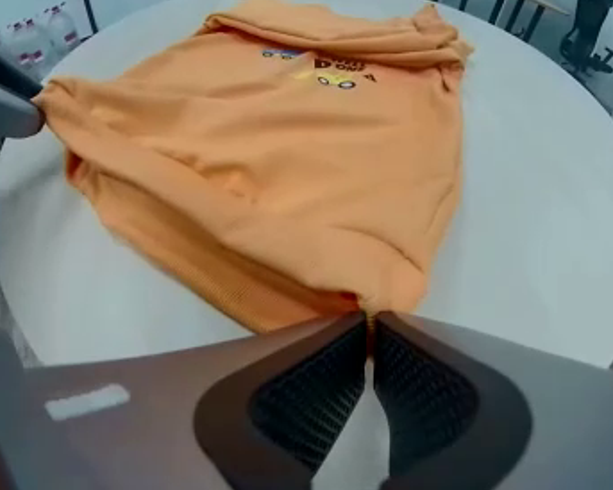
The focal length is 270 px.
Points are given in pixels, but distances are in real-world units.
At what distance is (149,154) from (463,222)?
23.2cm

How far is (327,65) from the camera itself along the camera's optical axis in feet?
0.89

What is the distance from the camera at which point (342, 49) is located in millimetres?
266

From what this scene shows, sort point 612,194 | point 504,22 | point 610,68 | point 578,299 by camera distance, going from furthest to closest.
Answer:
point 504,22 > point 610,68 > point 612,194 > point 578,299

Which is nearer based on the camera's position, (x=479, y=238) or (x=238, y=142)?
(x=479, y=238)

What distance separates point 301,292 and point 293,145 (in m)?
0.10

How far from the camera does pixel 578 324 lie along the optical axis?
130 millimetres

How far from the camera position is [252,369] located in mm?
80

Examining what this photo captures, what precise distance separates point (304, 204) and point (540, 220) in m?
0.19

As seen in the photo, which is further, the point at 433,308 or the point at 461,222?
the point at 461,222

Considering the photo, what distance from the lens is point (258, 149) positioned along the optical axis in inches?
7.27

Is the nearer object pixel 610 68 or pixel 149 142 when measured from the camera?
pixel 149 142

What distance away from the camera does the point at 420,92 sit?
0.24 metres

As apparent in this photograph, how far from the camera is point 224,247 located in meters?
0.16

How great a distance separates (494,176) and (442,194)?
8.2 cm

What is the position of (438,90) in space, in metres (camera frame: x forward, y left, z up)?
(0.236, -0.139, 0.166)

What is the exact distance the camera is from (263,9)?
0.30m

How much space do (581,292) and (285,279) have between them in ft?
0.69

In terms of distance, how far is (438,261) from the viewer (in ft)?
0.54

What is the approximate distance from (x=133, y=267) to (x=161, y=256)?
0.079 feet

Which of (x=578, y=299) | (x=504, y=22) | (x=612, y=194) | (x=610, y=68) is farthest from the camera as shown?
(x=504, y=22)

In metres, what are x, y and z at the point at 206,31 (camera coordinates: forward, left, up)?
(0.314, 0.162, 0.291)

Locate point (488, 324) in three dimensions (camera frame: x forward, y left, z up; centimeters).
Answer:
(14.2, -10.7, -5.4)
